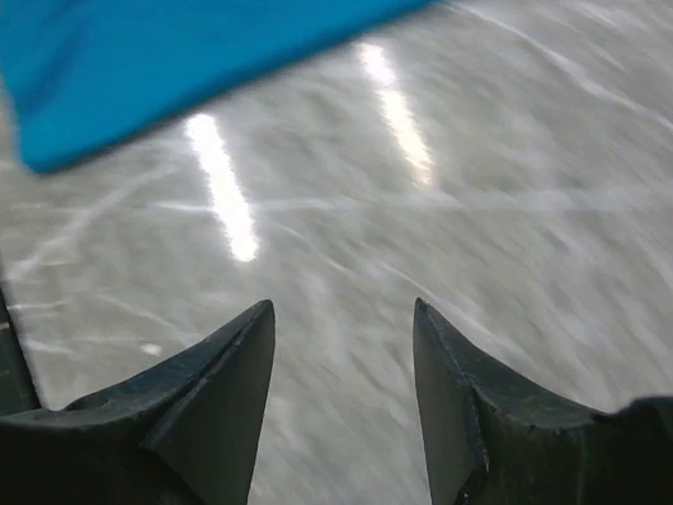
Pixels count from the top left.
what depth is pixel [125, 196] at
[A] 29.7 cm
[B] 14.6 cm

A

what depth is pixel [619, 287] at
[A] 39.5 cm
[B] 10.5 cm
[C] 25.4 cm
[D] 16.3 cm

C

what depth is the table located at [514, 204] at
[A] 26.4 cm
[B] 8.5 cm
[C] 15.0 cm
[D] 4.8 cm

A

